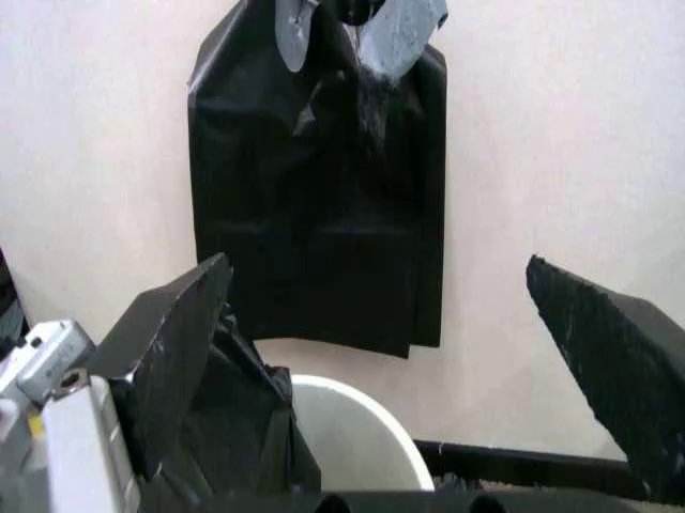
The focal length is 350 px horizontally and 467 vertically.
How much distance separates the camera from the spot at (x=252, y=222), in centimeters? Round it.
46 cm
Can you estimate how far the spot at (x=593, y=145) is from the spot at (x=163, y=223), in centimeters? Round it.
60 cm
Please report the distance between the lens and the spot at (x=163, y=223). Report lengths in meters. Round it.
0.55 m
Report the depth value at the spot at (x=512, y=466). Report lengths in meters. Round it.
0.56 m
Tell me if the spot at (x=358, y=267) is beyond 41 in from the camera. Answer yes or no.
no
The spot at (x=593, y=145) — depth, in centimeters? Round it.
41 cm
